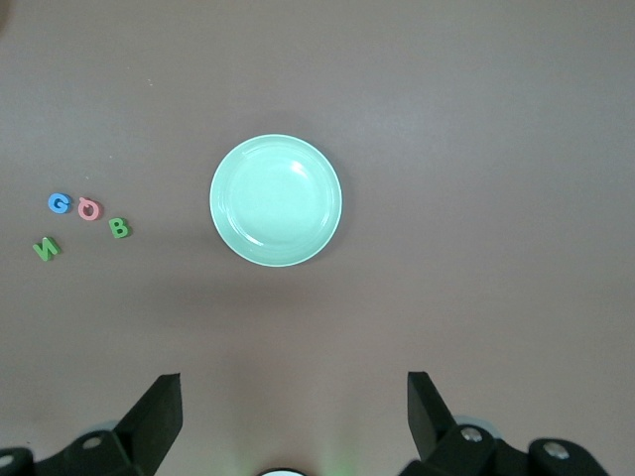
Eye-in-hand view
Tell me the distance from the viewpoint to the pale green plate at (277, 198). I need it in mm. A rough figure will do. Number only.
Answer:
597
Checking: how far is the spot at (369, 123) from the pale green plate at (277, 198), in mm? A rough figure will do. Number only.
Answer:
181
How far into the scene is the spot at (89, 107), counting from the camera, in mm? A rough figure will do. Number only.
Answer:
581
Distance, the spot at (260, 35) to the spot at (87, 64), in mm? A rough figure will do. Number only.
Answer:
264
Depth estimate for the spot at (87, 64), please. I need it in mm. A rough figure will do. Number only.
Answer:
571
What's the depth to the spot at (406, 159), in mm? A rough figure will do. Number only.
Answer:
586
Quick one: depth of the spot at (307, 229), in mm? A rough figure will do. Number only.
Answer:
603
